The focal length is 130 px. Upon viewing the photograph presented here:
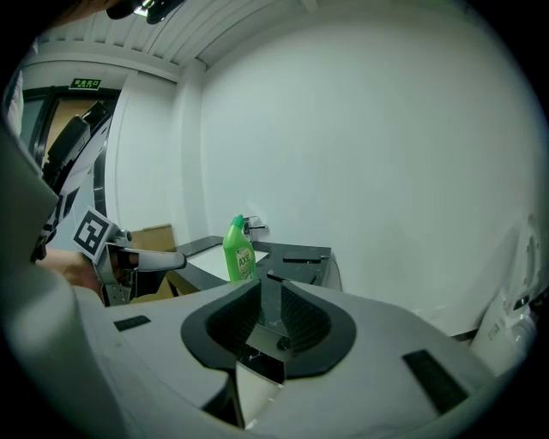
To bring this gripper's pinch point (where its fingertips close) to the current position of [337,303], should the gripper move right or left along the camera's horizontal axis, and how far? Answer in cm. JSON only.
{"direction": "right", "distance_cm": 4.6}

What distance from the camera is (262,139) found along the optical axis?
2.309ft

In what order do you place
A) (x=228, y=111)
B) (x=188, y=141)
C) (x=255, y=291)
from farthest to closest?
(x=188, y=141) → (x=228, y=111) → (x=255, y=291)

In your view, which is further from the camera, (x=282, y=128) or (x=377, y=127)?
(x=282, y=128)

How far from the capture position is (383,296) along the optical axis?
502 millimetres

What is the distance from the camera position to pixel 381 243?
49.7 centimetres

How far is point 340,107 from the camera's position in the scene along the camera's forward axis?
470 mm

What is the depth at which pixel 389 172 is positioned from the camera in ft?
1.426

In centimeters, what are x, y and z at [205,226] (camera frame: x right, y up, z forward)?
(-59.8, -8.1, 106.9)

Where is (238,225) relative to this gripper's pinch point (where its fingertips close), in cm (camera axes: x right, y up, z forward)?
(-7.8, 3.3, 19.9)

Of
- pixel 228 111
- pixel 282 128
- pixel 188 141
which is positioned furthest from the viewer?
pixel 188 141

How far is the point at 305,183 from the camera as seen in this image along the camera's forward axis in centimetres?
63.6

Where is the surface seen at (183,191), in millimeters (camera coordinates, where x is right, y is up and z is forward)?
(-710, 206, 895)

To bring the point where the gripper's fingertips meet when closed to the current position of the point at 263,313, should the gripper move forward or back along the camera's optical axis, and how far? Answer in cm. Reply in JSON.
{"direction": "forward", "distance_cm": 16.7}

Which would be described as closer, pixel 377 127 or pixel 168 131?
pixel 377 127

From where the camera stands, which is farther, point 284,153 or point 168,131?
point 168,131

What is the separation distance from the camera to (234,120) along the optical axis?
0.776m

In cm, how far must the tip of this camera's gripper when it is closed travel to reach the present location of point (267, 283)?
33.5

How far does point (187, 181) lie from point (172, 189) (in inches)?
7.78

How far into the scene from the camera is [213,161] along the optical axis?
93.8 centimetres

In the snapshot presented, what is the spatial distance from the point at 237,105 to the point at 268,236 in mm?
953

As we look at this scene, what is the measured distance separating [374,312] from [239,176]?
35.14 inches

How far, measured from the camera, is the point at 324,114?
0.516 meters

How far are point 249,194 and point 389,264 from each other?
0.879 metres

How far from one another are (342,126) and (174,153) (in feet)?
4.107

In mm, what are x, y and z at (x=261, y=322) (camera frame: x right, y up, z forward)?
(-27, -239, 246)

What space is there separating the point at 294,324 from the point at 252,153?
83.9 cm
